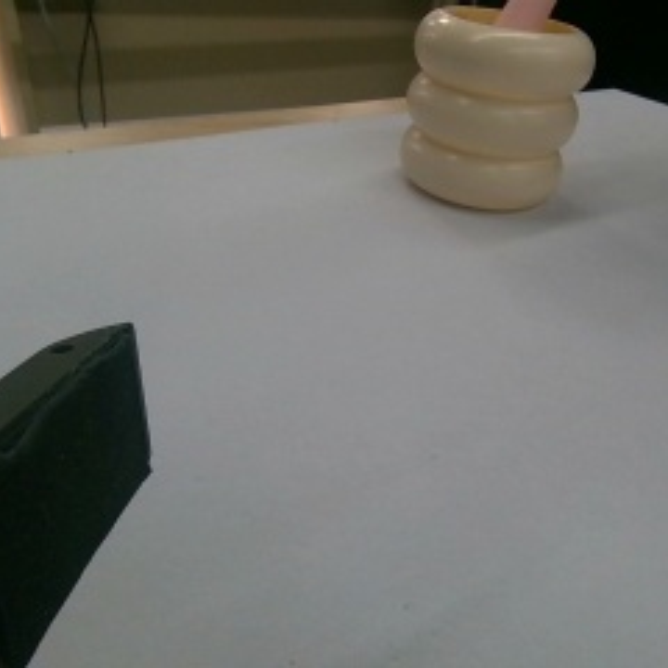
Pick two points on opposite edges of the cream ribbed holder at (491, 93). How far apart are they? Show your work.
Actual size: about 9.8 cm
Edge pixels: (408, 94), (575, 125)
Size in the image = sqrt((575 - 408)^2 + (125 - 94)^2) = 170 px
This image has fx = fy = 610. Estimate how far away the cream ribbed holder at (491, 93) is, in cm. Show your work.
Depth = focal length * actual size / size in the image = 610 * 9.8 / 170 = 35.2 cm
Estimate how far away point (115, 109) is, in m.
1.44
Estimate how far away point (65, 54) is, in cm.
133.7
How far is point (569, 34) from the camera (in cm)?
33.1
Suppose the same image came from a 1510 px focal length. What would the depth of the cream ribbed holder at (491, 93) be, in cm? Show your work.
Depth = focal length * actual size / size in the image = 1510 * 9.8 / 170 = 87.0 cm
